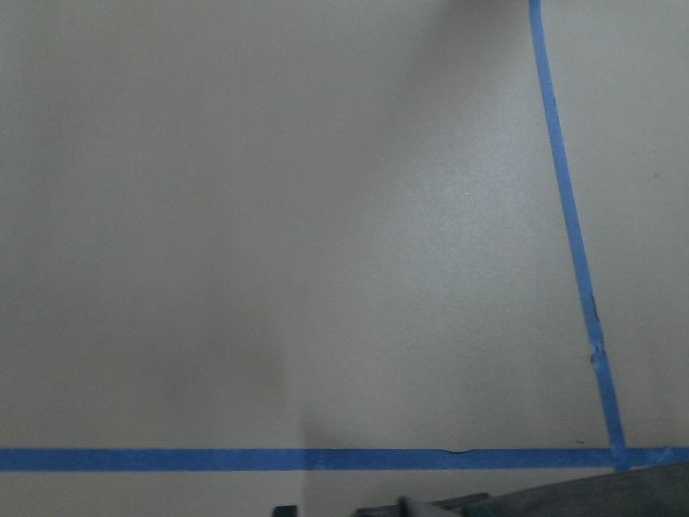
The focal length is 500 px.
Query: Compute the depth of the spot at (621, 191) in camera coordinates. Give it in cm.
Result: ~34.9cm
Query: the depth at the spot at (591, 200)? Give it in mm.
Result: ~342mm
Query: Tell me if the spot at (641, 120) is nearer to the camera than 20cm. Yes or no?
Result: No
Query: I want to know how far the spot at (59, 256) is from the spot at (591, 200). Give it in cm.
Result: ~33.3cm
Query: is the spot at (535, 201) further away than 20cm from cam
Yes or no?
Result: Yes
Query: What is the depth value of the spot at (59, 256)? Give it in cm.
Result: ~27.2cm
